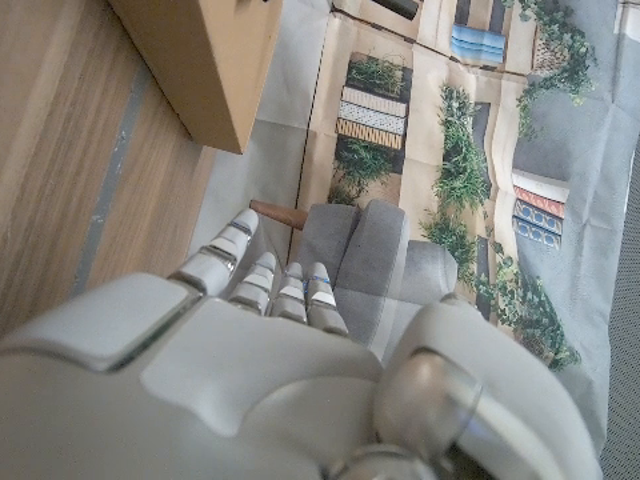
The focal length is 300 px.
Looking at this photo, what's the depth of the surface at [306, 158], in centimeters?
It's roughly 55.0 cm from the lens.
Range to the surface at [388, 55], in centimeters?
It's roughly 58.8 cm from the lens.
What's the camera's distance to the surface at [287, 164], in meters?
Depth: 0.554 m.
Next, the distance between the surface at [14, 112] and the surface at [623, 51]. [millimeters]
Somewhere around 939 mm.
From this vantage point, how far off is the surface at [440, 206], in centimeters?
Looks like 52.2 cm.
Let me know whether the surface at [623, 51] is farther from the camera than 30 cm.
Yep.
